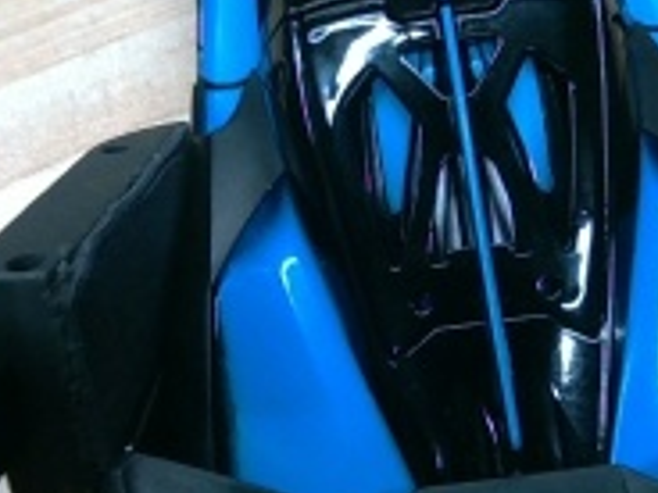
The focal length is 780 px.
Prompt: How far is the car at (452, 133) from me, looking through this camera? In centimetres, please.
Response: 7.4 centimetres

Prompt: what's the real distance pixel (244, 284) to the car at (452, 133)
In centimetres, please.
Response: 2.4 centimetres

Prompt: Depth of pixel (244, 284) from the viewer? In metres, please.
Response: 0.076 metres

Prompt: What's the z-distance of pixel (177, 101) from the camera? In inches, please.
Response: 5.0 inches

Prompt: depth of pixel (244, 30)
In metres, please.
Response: 0.092 metres

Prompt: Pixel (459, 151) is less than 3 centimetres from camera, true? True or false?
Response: false

